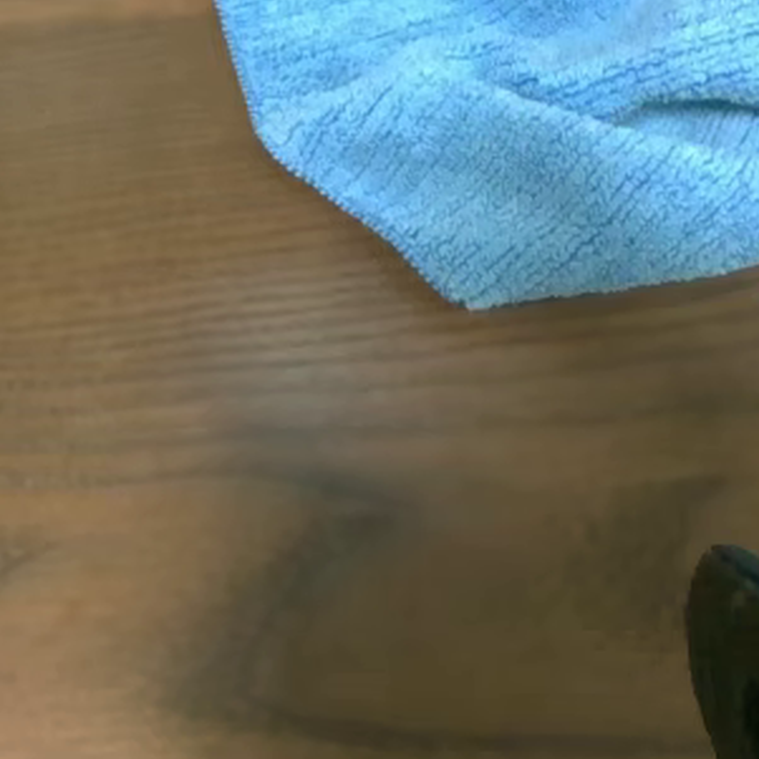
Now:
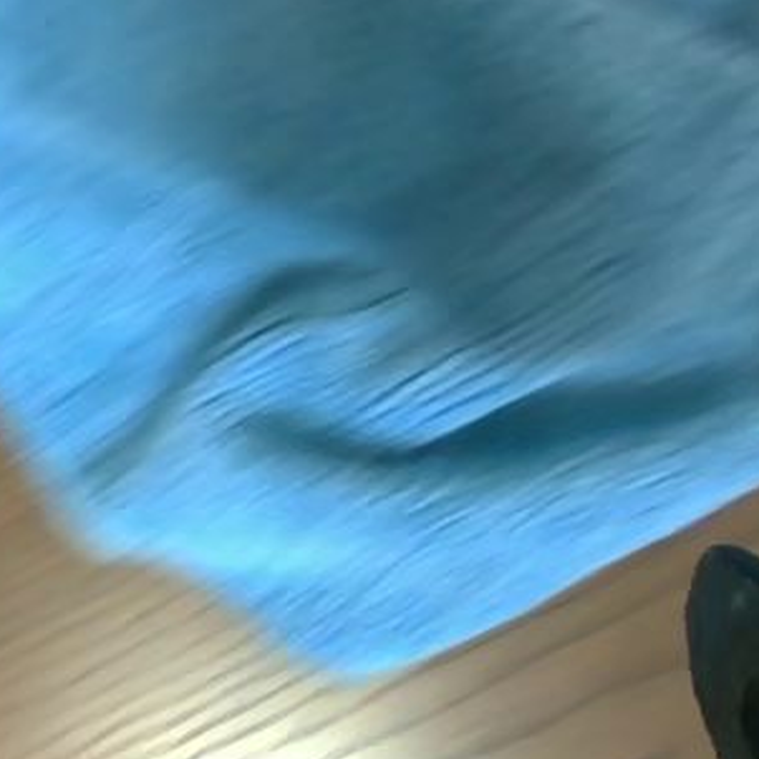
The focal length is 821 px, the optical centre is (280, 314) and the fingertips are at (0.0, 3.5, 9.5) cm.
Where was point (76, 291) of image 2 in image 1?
[329, 14]
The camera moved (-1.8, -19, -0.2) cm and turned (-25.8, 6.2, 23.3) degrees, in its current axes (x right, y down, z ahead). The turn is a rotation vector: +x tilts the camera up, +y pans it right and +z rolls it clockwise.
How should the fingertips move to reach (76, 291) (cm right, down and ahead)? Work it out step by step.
Same point in image 1: (329, 14)
Lens distortion: small
Corrected for the turn = (329, 14) rotated by (25.8, -6.2, -23.3) degrees = (-18, -497)
Parallax in y = -497 - 291 = -788 px
Pixels from centre = -497 - 314 = -811 px
Depth = (focal length * move down - pixels from centre * move ahead) / parallax = (821 * (-19) - (-811) * (-0.2)) / (-788) = (-15599 - 162.2) / (-788) = -15761.2 / (-788) = 20.0 cm
Right of the camera = (x - centre x) * depth / focal length = (76 - 280) * 20.0 / 821 = -5.0 cm
Down from the camera = (y - centre y) * depth / focal length = (291 - 314) * 20.0 / 821 = -0.6 cm
From the fingertips = (right, down, depth) - fingertips = (-5.0, -0.6, 20.0) - (0.0, 3.5, 9.5) = (-5.0, -4.1, 10.5) cm
If I closed now, would that point be between the fingertips? no
